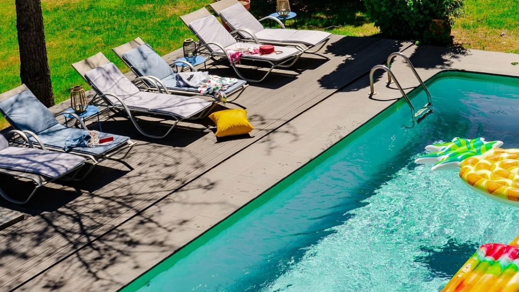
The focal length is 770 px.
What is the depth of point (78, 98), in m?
10.73
